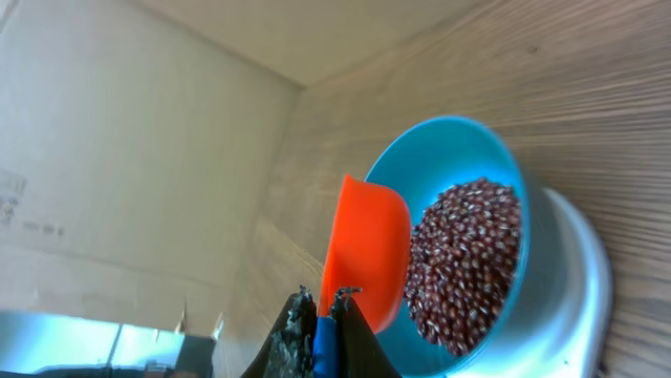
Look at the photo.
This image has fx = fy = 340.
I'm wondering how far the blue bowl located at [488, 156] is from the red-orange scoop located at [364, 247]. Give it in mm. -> Around 160 mm.
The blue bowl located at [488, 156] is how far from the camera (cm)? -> Around 23.5 cm.
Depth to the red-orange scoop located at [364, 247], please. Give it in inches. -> Around 4.5 in.
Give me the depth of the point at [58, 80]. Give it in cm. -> Around 76.5 cm.
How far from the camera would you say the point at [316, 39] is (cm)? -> Around 62.7 cm.
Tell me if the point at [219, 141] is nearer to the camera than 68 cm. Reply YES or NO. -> NO.
